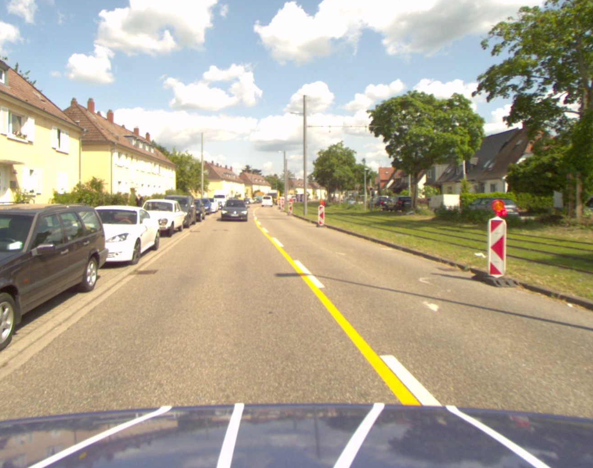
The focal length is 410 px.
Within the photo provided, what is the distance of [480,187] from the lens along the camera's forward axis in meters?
53.4

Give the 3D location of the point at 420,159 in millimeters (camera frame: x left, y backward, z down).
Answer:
(-11278, -40421, -7128)

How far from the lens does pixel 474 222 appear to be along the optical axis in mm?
25323

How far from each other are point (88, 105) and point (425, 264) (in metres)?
37.6

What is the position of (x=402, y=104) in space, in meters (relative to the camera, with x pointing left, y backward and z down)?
(-8.29, -34.39, -10.63)

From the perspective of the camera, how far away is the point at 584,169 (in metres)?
19.9

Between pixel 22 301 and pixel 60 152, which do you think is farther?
pixel 60 152

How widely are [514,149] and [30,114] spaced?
51.1 metres

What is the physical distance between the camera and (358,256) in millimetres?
14142

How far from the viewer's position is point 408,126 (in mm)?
34174

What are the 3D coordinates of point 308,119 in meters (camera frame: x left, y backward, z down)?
(-0.76, -34.14, -9.61)

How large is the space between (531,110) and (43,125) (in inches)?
1039

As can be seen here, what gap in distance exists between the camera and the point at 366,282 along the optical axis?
9.59m

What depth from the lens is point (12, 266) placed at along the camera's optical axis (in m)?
4.23

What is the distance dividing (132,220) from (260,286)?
4407 mm

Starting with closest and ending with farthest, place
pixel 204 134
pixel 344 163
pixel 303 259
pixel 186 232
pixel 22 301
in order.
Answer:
pixel 22 301 → pixel 303 259 → pixel 186 232 → pixel 204 134 → pixel 344 163

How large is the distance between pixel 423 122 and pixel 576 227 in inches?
679

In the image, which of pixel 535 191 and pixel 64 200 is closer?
pixel 64 200

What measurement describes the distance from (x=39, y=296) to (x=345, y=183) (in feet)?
215

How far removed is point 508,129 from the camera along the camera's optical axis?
22.9 metres

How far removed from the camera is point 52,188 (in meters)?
23.4

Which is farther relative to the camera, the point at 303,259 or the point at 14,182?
the point at 14,182

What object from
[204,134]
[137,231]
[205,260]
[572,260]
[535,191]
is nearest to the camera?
[137,231]
